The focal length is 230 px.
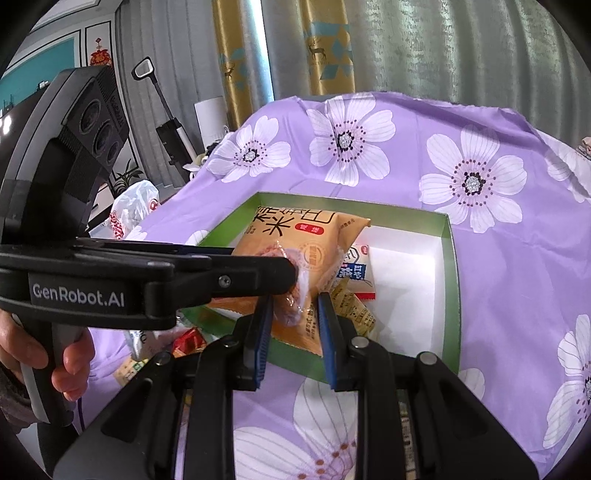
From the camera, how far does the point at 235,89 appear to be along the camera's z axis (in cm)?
98.3

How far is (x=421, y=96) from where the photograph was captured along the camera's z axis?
2.121 ft

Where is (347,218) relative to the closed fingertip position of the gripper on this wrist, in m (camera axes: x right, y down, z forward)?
(0.028, -0.050, 0.001)

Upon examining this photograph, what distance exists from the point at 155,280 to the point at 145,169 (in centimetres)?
257.3

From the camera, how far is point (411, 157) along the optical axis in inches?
15.80

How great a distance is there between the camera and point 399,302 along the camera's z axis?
227mm

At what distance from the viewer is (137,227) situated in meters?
0.438

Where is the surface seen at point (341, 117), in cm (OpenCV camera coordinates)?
(10.4, -28.5, 46.1)

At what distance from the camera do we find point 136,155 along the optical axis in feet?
5.953

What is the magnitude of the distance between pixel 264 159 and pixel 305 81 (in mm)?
580

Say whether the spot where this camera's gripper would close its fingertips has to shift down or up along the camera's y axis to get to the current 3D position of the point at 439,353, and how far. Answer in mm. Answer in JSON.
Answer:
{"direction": "down", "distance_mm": 55}

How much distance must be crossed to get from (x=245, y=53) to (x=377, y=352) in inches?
49.81

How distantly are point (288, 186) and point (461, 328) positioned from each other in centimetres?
42.6

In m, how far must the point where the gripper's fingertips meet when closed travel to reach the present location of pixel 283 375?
0.102

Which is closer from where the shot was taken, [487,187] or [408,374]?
[408,374]

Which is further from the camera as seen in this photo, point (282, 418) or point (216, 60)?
point (216, 60)

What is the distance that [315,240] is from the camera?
0.120 metres

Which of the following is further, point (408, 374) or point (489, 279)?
point (489, 279)

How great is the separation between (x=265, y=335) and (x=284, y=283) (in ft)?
0.088

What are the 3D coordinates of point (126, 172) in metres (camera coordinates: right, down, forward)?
(-1.747, -0.708, 1.756)

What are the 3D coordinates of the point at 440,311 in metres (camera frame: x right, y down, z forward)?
(0.139, 0.068, 0.181)

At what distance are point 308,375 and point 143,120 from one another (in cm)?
228.4

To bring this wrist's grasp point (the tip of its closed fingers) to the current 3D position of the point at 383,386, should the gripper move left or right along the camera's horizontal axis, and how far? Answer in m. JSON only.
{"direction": "right", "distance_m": 0.024}

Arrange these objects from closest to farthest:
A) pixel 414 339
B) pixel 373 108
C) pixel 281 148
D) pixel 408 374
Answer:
1. pixel 408 374
2. pixel 414 339
3. pixel 373 108
4. pixel 281 148

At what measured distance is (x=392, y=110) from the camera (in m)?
0.398

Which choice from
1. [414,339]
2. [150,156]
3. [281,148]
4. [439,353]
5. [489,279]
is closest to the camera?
[439,353]

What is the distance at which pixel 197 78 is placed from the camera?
1.030 meters
